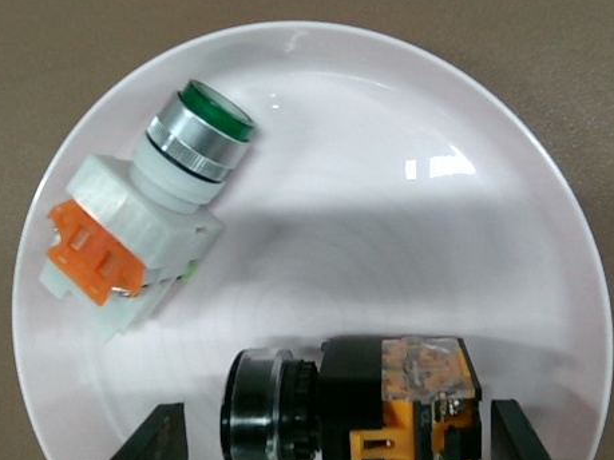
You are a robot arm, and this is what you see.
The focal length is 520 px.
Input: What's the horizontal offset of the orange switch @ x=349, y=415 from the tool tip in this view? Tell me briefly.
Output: Maybe 0.5 cm right.
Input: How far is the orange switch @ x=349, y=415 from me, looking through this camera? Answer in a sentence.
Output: That's 13.2 cm.
